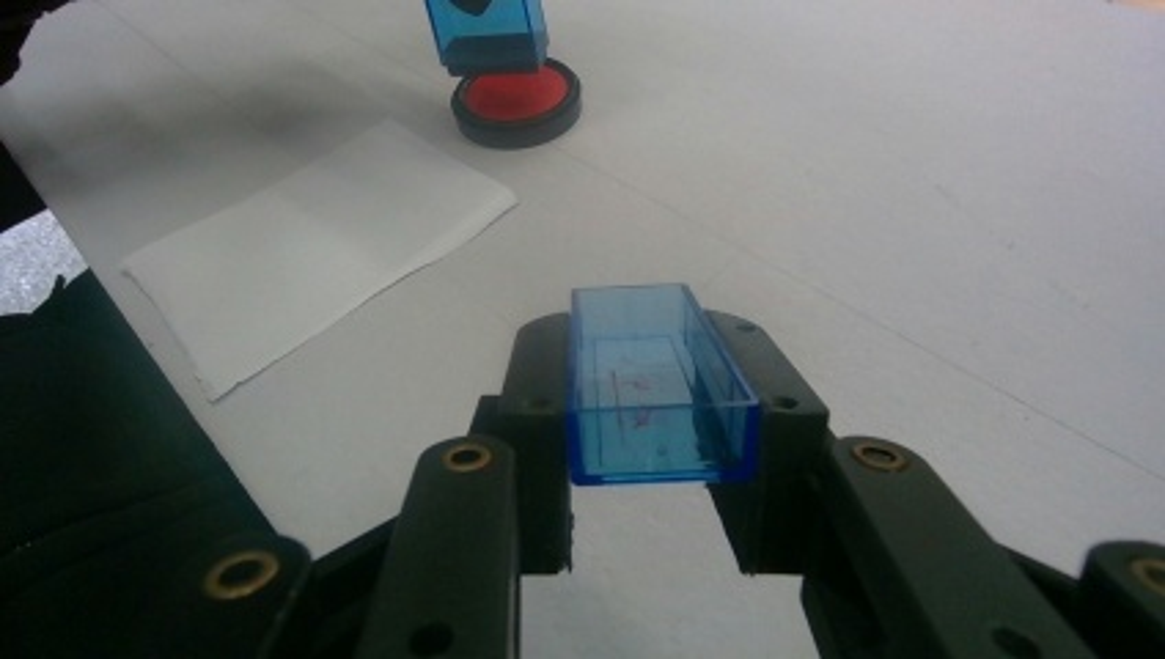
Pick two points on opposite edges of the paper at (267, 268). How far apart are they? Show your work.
Real size ≈ 14.5 cm
Edges: (172, 329), (443, 157)
Size in pixels = √((443 - 172)² + (329 - 157)²) = 321 px
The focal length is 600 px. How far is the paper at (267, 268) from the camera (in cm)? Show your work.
Distance = focal length · real size / size in pixels = 600 · 14.5 / 321 = 27.1 cm
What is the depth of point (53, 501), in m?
0.210
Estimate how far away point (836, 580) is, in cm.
7.0
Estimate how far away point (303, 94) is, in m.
0.352
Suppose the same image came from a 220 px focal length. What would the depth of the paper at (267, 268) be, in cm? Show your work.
Distance = focal length · real size / size in pixels = 220 · 14.5 / 321 = 9.9 cm
